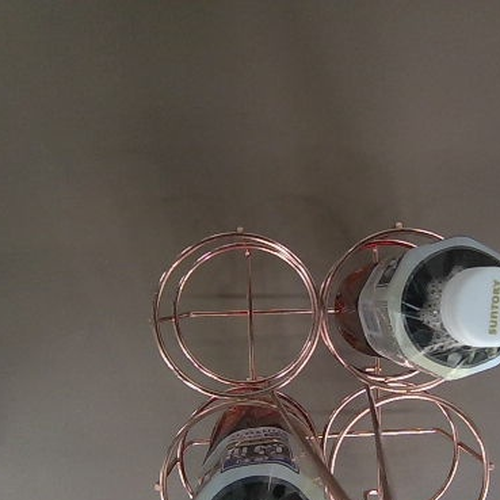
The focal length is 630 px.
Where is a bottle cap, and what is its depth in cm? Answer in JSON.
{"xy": [485, 298], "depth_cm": 23.4}
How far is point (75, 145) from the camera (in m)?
0.442
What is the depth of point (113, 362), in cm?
45.8
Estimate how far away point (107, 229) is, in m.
0.449
